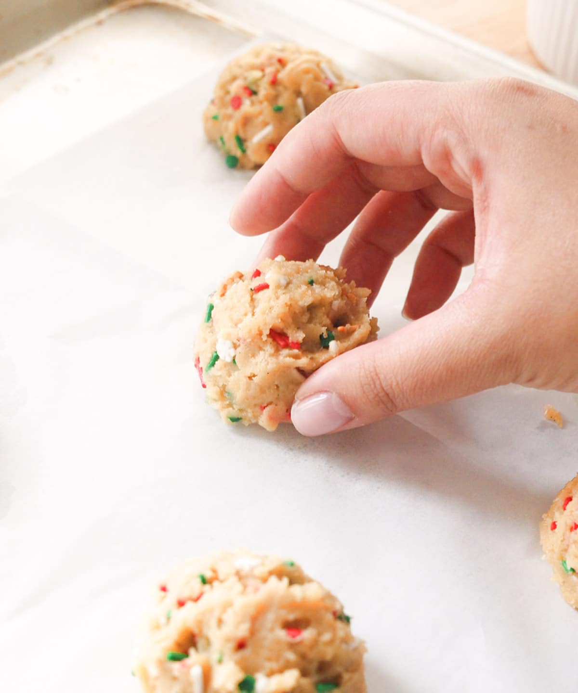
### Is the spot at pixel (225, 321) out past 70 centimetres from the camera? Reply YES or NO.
NO

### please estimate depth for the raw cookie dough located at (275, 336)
About 33.4 centimetres

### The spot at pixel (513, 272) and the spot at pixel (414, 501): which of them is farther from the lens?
The spot at pixel (414, 501)

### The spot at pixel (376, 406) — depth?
About 31.4 centimetres

